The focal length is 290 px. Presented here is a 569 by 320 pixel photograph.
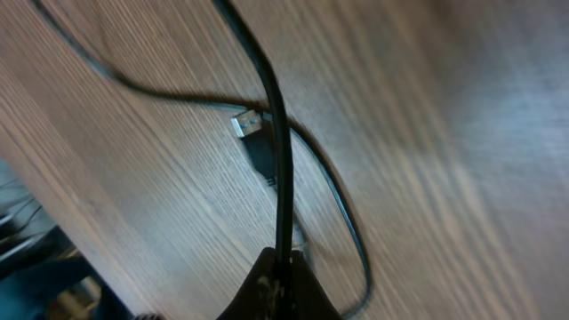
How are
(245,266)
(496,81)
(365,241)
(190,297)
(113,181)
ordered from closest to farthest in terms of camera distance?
(496,81) → (365,241) → (245,266) → (113,181) → (190,297)

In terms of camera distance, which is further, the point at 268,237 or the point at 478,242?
the point at 268,237

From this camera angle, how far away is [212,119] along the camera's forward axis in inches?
7.29

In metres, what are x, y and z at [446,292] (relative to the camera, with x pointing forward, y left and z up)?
(0.169, -0.095, -0.078)

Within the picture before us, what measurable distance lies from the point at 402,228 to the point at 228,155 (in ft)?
0.381

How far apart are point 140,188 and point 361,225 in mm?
187

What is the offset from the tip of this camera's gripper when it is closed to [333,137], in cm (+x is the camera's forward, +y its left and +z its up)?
(6.1, -2.7, 4.6)

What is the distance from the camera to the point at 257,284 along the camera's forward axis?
6.7 cm

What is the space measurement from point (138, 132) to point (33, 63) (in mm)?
114

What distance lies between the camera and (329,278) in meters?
0.204

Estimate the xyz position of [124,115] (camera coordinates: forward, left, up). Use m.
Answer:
(0.217, 0.121, 0.034)

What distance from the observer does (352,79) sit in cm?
13.9

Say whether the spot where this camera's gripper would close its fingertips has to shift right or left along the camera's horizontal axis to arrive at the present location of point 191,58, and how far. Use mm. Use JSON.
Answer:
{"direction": "left", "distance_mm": 55}

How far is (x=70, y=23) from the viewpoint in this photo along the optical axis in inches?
7.85

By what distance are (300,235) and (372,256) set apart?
0.157ft

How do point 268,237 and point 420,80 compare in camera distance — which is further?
point 268,237

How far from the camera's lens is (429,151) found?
13.9 cm

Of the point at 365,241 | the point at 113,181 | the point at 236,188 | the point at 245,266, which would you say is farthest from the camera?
the point at 113,181

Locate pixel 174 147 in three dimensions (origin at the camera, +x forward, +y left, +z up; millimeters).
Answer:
(210, 80, 10)

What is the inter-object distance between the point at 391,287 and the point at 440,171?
0.088 meters

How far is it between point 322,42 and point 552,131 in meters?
0.104

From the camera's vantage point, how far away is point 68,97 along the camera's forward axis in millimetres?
236

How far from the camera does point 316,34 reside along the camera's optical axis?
0.450ft

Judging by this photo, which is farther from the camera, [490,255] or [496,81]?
[490,255]

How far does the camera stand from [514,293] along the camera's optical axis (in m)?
0.153

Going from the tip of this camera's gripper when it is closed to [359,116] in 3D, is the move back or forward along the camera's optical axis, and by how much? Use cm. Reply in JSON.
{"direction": "forward", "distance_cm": 5.1}

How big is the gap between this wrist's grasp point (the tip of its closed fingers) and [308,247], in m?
0.108
